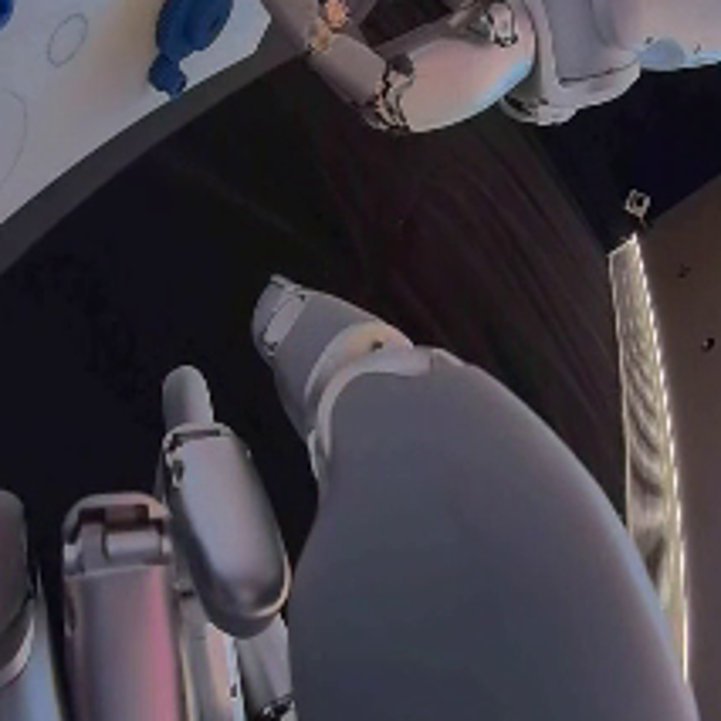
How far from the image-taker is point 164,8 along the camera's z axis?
0.891 ft

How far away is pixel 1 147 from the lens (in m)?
0.21

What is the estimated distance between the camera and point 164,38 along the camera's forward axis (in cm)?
28.4

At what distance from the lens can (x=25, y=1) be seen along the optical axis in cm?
16.1

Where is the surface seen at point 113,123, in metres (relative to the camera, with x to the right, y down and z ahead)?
(-0.188, -0.156, 0.314)

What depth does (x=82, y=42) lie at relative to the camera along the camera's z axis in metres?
0.22

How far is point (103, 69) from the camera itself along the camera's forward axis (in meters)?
0.26

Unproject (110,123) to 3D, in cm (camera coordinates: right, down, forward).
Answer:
(-18.9, -15.5, 31.1)

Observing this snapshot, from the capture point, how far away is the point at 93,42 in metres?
0.23

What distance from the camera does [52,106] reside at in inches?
9.26

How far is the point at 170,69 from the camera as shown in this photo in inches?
12.13
